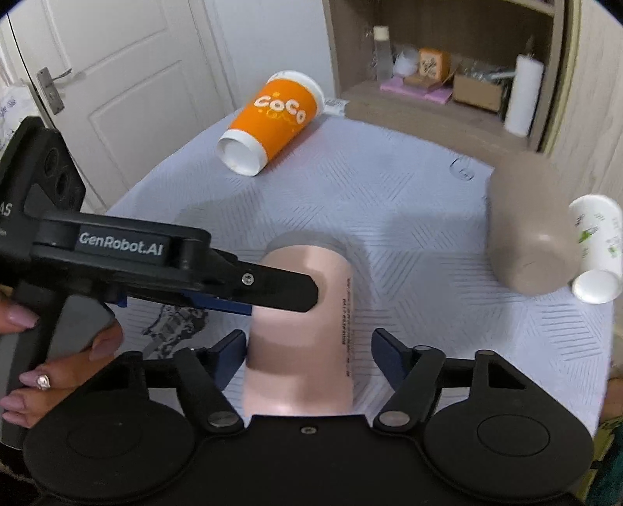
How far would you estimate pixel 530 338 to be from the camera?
6.47 inches

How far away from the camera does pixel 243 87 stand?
4.061 ft

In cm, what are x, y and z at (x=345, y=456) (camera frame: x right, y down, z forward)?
(0.8, 3.6, 4.7)

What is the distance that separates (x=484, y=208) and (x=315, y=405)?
0.242m

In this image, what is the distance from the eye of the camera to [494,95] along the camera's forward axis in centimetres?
45.8

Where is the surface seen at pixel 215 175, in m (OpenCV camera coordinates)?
(-0.111, -0.116, 0.329)

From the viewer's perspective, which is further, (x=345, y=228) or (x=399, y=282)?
(x=345, y=228)

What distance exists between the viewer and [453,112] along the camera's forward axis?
0.513 metres

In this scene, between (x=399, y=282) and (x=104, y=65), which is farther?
(x=104, y=65)

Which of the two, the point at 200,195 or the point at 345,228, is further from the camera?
the point at 200,195

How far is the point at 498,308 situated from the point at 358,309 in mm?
110

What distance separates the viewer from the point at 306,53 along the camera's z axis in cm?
91.2

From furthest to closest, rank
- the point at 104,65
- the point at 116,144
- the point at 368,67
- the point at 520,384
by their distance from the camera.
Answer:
1. the point at 116,144
2. the point at 104,65
3. the point at 368,67
4. the point at 520,384

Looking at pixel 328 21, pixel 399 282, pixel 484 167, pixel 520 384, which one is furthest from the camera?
pixel 328 21

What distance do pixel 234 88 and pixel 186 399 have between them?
1567 millimetres

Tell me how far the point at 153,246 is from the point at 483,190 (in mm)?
298

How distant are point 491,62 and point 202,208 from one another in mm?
786

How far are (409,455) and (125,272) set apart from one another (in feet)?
0.299

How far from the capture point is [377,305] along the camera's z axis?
0.203 metres

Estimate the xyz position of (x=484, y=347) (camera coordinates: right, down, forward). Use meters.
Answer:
(0.124, 0.054, 0.169)

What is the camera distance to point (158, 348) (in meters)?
0.207

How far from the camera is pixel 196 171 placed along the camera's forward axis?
343 millimetres

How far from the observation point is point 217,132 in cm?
40.4
